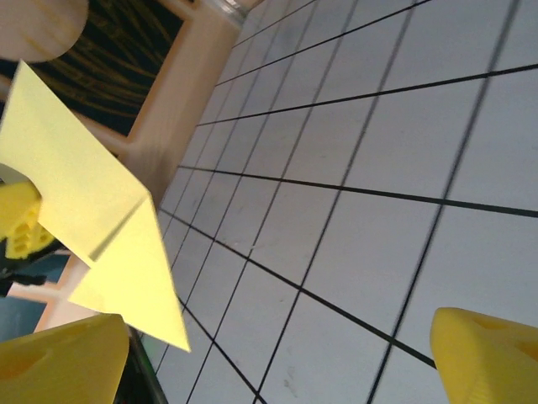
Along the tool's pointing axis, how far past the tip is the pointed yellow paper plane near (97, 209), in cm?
11.3 cm.
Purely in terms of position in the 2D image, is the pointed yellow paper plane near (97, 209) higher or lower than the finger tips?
Higher.
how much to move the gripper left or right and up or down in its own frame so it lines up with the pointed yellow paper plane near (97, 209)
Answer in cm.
10.8 cm left; 2.1 cm down.
